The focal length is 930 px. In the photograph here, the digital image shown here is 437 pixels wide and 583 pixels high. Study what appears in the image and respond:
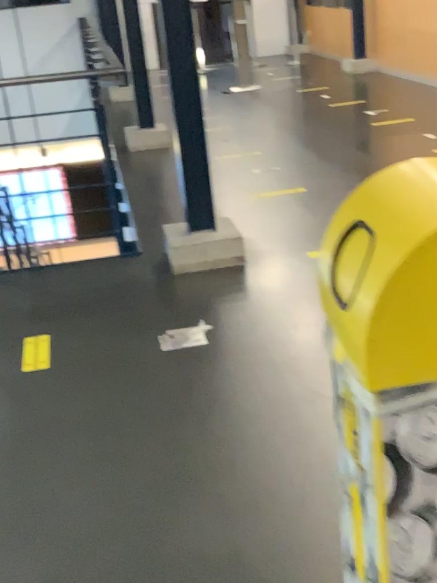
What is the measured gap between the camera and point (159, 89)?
189 inches

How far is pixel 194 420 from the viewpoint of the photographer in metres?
3.17

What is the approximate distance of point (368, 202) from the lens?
1.54m

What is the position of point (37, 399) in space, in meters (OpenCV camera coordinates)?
(-0.67, 0.40, 3.49)

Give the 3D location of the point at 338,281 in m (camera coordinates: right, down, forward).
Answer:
(0.19, -0.02, 1.47)

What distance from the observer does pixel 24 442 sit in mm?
3149

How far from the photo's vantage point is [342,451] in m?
1.60

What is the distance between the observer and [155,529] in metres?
2.55

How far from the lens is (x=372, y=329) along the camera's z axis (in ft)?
4.60

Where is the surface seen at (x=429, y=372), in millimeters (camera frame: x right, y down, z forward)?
(290, 111, 1263)

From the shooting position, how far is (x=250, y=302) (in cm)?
425

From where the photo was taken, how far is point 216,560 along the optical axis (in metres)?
2.37
